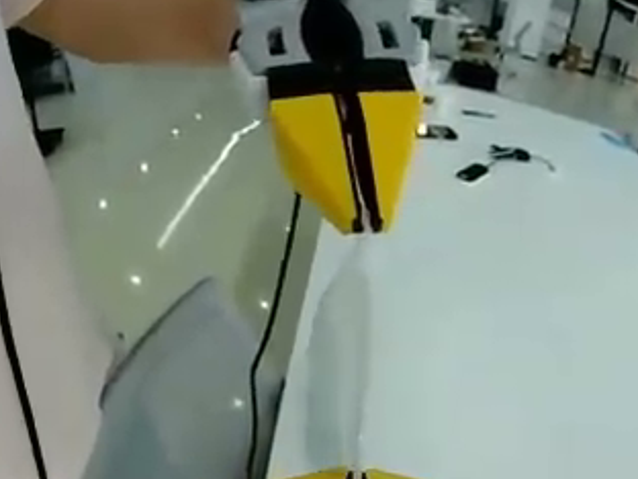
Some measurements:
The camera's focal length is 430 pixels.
> Kindly provide the distance between the white table seen at (616, 351) and point (29, 340).
74 cm
> Looking at this photo, what's the depth of the white table seen at (616, 351)?
56 cm
> What's the depth of point (46, 119) in this frame?
324 cm
> Range to point (29, 340)?
19 cm
